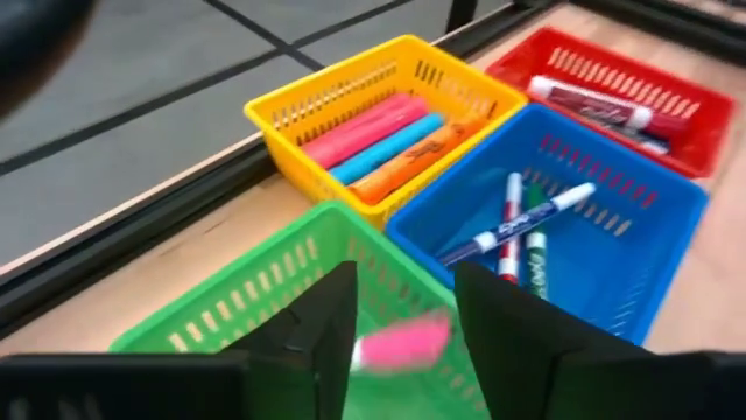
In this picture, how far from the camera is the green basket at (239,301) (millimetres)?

Approximately 169 millimetres.

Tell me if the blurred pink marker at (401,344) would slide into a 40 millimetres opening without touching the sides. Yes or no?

Yes.

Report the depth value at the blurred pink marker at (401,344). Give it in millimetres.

Approximately 160 millimetres.

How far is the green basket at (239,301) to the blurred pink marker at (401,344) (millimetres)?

Approximately 74 millimetres.

